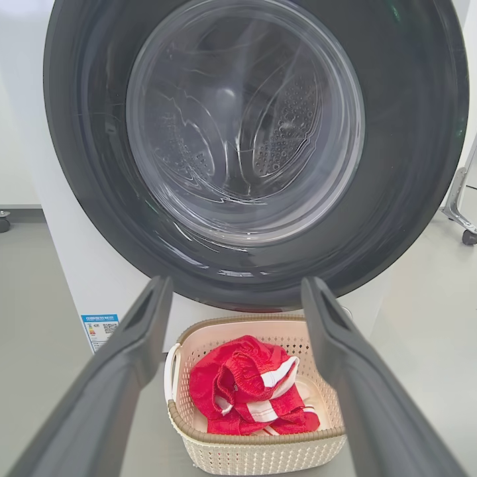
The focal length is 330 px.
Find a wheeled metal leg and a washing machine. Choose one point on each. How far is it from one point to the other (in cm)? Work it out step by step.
Wheeled metal leg: pixel (473, 232), depth ~ 110.4 cm
Washing machine: pixel (244, 124), depth ~ 45.9 cm
Difference in the image plane ~ 80.1 cm
Depth difference = 110.4 - 45.9 = 64.5 cm
Straight-line distance = sqrt(difference in the image plane**2 + depth difference**2) = sqrt(80.1**2 + 64.5**2) = 102.8 cm
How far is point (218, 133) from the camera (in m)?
0.465
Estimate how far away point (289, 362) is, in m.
0.497
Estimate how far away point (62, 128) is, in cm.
39.4
